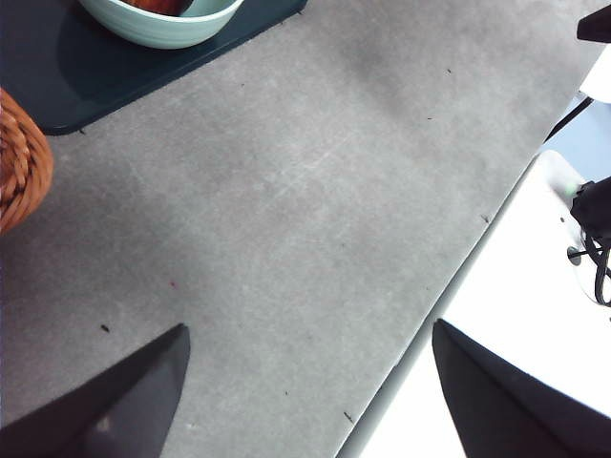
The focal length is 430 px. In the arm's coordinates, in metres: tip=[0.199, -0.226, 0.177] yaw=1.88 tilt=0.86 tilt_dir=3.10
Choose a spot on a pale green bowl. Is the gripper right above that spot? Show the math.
Pale green bowl: pixel (138, 26)
Where the gripper would land: (216, 384)
Error right in the picture ~ -0.075 m
Error up in the picture ~ 0.193 m
Picture right, in the arm's axes = (cos(yaw), sin(yaw)) = (cos(1.88), sin(1.88)) = (-0.304, 0.953)
Picture up, in the arm's axes = (-sin(yaw), cos(yaw)) = (-0.953, -0.304)
Move = error right * picture right + error up * picture up = -0.075 * (-0.304, 0.953) + 0.193 * (-0.953, -0.304) = (-0.161, -0.130) m
Target = tip + move = (0.199, -0.226) + (-0.161, -0.130) = (0.038, -0.356) m
Length of the move = sqrt((-0.161)**2 + (-0.130)**2) = 0.207 m
Lined up (within 0.02 m)? 0.207 >= 0.02, so no
